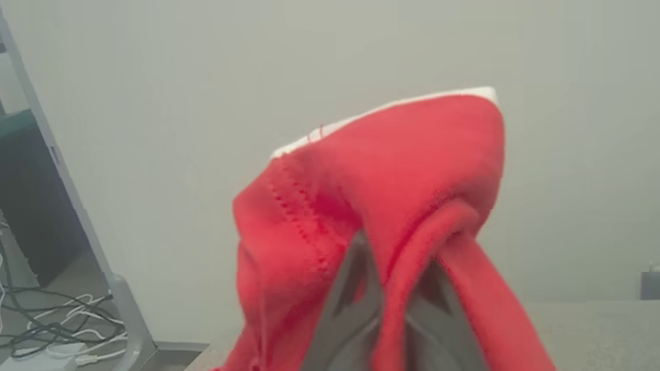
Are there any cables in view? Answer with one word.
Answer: Yes
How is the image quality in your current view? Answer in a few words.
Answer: Hazy and slightly blurry
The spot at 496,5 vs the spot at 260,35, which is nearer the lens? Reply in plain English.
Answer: Of the spot at 260,35 and the spot at 496,5, the one nearer the lens is the spot at 496,5.
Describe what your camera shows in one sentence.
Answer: A grey gripper is holding up a piece of red fabric with a white edge in front of a plain pale surface, with tangled black and white cables at the lower left.
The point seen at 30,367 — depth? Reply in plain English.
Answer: The camera is separated from the point seen at 30,367 by 119.1 centimeters.
